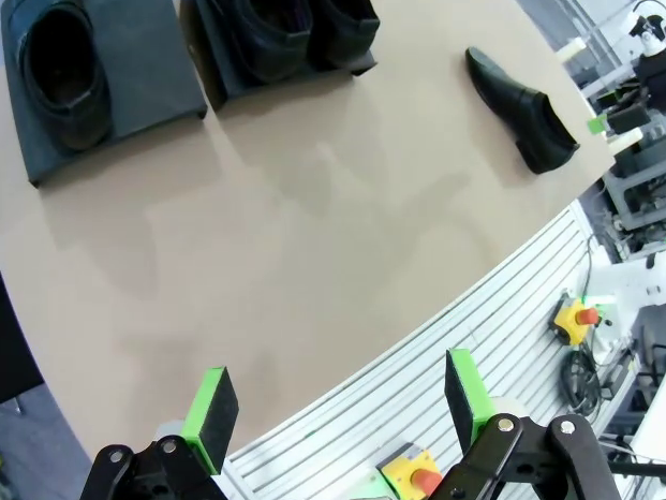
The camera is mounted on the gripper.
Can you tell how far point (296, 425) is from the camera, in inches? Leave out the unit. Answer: 21.5
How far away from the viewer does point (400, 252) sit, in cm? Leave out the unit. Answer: 50.8
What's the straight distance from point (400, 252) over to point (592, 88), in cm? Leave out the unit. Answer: 233.7
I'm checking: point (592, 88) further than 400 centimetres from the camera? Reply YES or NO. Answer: NO.
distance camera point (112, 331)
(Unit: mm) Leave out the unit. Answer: 367
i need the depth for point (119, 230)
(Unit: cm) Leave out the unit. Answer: 39.2
